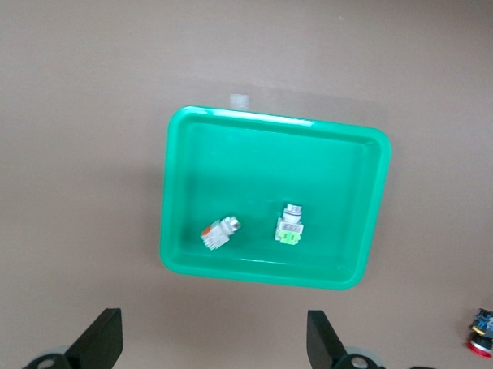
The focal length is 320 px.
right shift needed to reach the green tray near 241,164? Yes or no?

Yes

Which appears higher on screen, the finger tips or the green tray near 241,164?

The green tray near 241,164

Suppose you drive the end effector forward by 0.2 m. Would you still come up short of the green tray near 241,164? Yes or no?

Yes

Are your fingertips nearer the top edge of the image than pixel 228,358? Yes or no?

Yes

